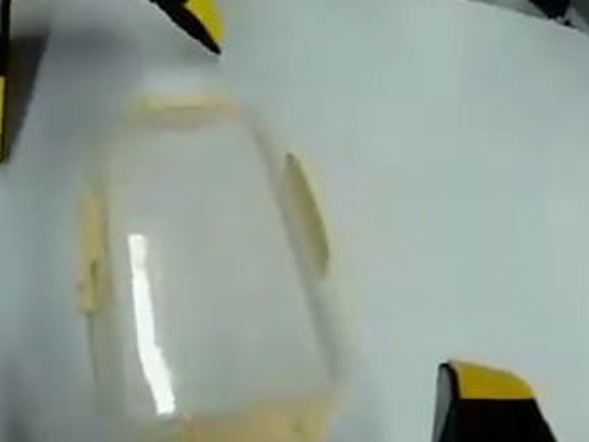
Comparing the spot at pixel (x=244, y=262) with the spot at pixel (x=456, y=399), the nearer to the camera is the spot at pixel (x=456, y=399).
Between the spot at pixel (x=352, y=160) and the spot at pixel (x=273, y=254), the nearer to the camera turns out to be the spot at pixel (x=273, y=254).
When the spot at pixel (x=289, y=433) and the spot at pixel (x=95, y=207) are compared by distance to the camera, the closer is the spot at pixel (x=289, y=433).
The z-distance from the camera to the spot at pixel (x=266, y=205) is 8.6 inches.
